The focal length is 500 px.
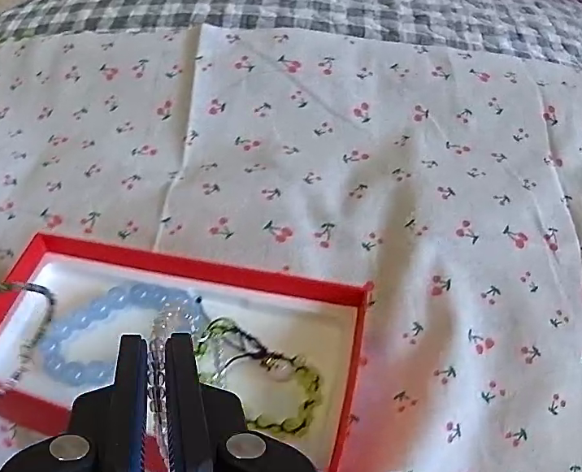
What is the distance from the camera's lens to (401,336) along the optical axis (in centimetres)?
26.8

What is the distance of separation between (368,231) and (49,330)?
19.3cm

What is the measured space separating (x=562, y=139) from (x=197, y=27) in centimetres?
31.1

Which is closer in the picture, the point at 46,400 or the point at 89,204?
the point at 46,400

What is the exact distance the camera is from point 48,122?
37.8 cm

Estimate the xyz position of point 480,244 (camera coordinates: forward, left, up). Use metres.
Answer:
(0.296, -0.119, -0.006)

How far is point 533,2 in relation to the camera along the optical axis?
47.4 cm

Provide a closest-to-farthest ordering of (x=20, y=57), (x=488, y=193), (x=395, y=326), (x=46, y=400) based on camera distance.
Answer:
(x=46, y=400) < (x=395, y=326) < (x=488, y=193) < (x=20, y=57)

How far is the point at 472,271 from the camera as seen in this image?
0.947ft

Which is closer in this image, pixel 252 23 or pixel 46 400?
pixel 46 400

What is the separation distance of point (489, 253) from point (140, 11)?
0.368m

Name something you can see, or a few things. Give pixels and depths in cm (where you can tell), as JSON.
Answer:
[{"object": "red box", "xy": [347, 365], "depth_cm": 21.9}, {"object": "blue bracelet", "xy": [87, 341]}, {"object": "clear beaded bracelet", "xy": [160, 325]}, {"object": "cherry-print sheet", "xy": [481, 179], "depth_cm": 32.7}, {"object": "green bracelet", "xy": [286, 382]}]

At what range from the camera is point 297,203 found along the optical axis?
12.66 inches

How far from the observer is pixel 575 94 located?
0.365 metres

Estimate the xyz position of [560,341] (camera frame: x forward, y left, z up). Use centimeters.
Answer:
(26.1, -16.3, -6.0)

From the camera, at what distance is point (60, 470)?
0.067m

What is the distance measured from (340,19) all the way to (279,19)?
5.6cm

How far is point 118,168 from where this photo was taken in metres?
0.339
